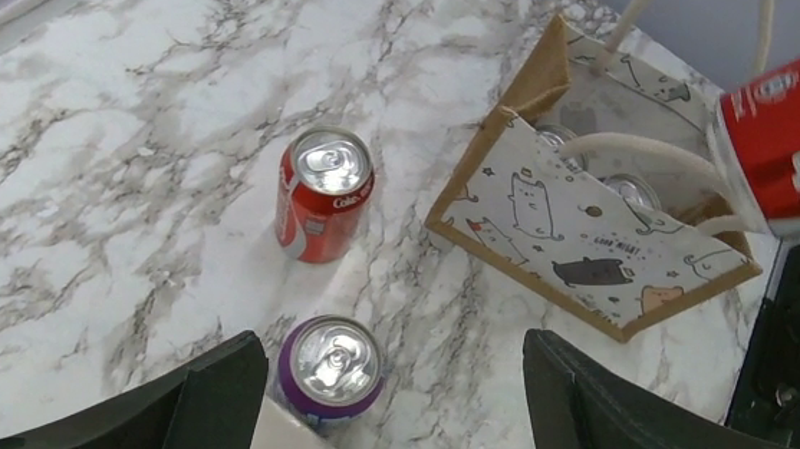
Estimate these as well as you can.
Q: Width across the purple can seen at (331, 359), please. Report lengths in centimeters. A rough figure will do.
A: 6 centimeters.
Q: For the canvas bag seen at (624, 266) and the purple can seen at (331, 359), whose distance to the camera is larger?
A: The canvas bag.
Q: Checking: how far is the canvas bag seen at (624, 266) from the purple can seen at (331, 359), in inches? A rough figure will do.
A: 10 inches.
